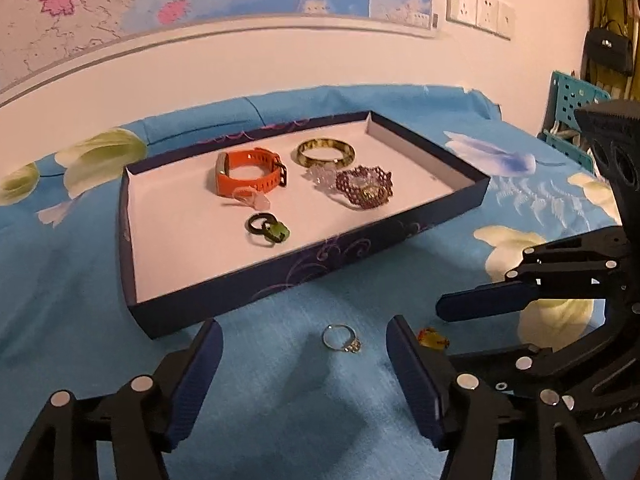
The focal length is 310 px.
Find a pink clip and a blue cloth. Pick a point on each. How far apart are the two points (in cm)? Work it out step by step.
Pink clip: at (250, 196), depth ≈ 24.4 cm
Blue cloth: at (304, 459), depth ≈ 11.0 cm
Difference across the image ≈ 14.2 cm
Depth difference = 24.4 − 11.0 = 13.4 cm
Total distance = √(difference across the image² + depth difference²) = √(14.2² + 13.4²) = 19.5 cm
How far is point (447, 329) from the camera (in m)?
0.16
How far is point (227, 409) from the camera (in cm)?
12.8
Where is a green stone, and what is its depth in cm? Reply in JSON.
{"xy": [277, 231], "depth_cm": 21.6}
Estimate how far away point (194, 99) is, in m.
0.34
